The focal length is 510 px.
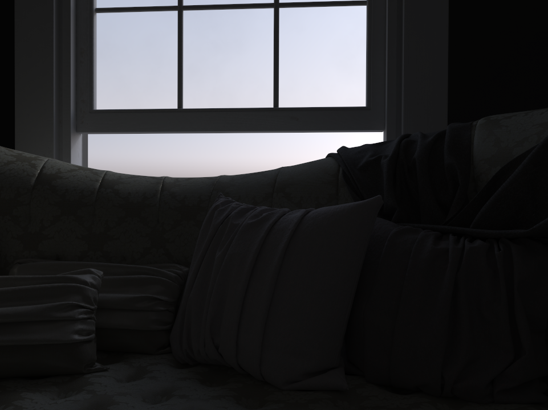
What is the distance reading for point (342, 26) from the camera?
2.20 meters

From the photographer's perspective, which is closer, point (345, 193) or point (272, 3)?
point (345, 193)

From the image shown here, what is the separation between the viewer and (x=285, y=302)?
1.14 metres

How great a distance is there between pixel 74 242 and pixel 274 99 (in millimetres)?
1062

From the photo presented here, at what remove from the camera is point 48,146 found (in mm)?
2194

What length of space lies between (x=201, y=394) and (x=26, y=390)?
38 cm

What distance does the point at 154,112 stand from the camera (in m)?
2.24

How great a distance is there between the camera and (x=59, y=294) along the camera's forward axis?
4.06 ft

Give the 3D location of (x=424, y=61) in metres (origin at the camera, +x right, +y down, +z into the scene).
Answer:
(0.61, -0.58, 2.06)

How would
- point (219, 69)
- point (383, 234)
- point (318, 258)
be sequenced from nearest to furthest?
point (318, 258) → point (383, 234) → point (219, 69)

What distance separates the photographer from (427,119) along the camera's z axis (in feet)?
6.77

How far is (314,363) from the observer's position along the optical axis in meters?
1.11

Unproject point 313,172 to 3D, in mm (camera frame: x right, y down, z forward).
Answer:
(126, -105, 1628)

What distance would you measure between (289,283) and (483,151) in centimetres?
66

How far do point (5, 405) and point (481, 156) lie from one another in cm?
128

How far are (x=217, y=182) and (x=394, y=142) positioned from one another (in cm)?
59

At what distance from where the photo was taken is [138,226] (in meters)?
1.59

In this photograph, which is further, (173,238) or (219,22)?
(219,22)

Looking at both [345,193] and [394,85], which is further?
[394,85]

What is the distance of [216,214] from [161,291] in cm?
27

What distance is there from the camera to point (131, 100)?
228 cm

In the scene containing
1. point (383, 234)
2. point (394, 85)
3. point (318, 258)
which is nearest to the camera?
point (318, 258)

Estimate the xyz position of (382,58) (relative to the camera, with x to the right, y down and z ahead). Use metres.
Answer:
(0.46, -0.62, 2.16)
